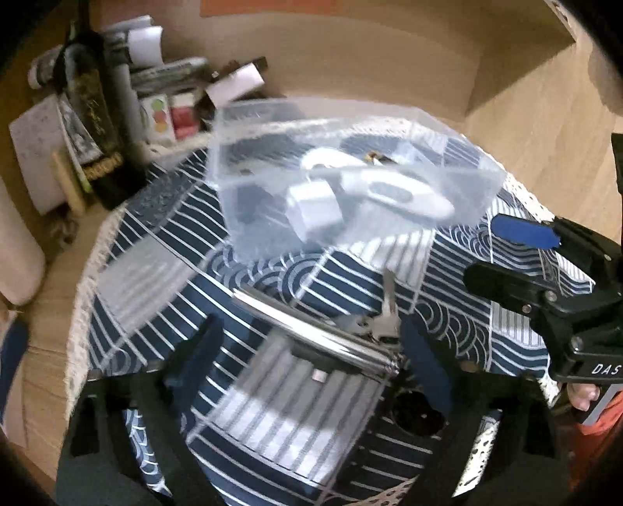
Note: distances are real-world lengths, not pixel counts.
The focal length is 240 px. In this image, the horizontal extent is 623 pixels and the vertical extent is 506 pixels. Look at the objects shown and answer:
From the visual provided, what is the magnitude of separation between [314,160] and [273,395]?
0.183 m

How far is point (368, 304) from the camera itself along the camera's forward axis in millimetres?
156

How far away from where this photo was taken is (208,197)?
0.207 meters

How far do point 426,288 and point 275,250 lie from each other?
0.382ft

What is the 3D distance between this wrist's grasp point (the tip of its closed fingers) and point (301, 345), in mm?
22

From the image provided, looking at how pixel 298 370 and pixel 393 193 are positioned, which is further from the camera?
pixel 393 193

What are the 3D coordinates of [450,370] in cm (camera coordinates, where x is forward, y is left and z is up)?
(6.2, -4.6, -3.9)

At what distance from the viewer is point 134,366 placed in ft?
0.340

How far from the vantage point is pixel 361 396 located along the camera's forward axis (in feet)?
0.378

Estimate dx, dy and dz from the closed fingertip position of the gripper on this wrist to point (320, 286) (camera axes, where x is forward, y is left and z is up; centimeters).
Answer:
(3.1, -0.6, 1.1)

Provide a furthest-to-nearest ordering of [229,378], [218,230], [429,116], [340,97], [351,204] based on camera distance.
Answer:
1. [340,97]
2. [429,116]
3. [218,230]
4. [351,204]
5. [229,378]

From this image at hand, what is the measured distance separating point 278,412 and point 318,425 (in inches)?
0.88

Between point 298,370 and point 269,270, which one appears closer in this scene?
point 298,370

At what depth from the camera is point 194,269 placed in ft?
0.525

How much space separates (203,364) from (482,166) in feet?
0.928

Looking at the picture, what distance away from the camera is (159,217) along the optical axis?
0.626 ft

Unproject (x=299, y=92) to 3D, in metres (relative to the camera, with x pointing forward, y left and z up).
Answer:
(0.328, 0.020, 0.261)

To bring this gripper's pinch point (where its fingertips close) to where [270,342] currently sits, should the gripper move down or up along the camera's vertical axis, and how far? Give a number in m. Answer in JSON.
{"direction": "down", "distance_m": 0.019}

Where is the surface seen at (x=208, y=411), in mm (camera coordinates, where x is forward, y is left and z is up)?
(99, 56, -86)

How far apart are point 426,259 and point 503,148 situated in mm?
362

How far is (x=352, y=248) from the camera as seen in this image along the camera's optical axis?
18.4 centimetres

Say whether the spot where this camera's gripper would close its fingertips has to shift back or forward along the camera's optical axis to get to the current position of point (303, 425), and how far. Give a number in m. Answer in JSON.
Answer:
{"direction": "back", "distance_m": 0.028}

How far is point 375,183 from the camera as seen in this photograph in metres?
0.142

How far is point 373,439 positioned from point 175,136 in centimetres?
35.0

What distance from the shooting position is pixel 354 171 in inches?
5.08

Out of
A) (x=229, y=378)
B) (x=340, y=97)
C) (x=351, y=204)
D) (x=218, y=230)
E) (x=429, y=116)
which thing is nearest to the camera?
(x=229, y=378)

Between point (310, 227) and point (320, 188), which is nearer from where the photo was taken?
point (320, 188)
